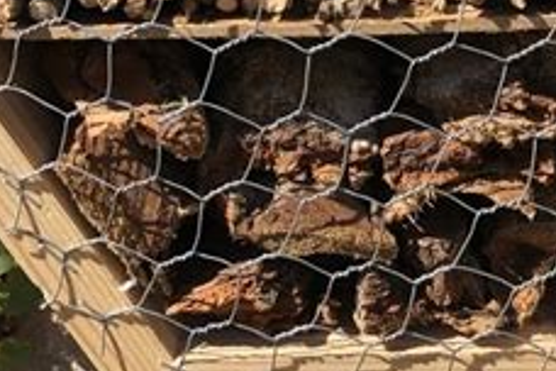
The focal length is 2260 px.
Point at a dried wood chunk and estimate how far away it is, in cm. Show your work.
Position in the image: (313, 225)
Edge pixels: (228, 216), (393, 237)
Span in pixels = √((393 − 228)² + (237 − 216)²) = 166 px
Physical span ≈ 5.8 cm
Distance from the camera = focal length × physical span ÷ span in pixels = 2260 × 5.8 ÷ 166 = 79.0 cm
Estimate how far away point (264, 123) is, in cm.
80.1
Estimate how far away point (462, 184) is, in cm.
78.4
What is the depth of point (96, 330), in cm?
77.3
